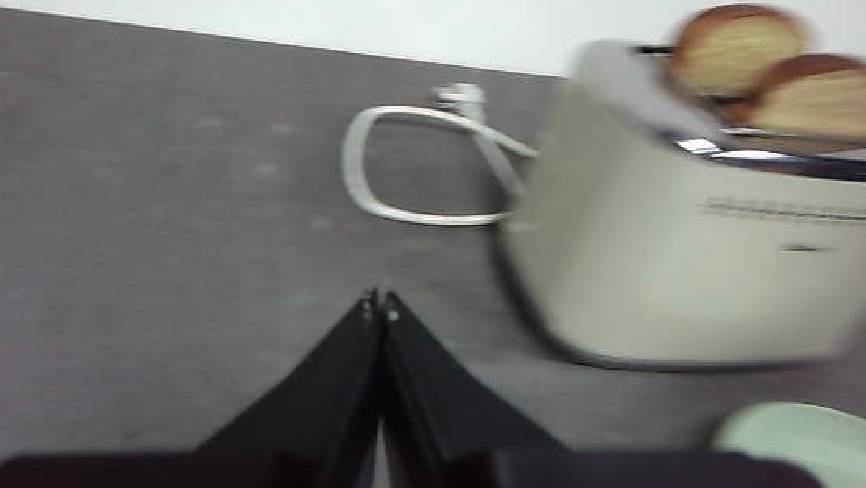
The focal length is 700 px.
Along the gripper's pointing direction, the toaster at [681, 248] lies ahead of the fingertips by 0.253 metres.
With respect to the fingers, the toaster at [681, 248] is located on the right.
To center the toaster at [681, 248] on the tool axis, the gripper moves 0.175 metres to the right and 0.113 metres down.
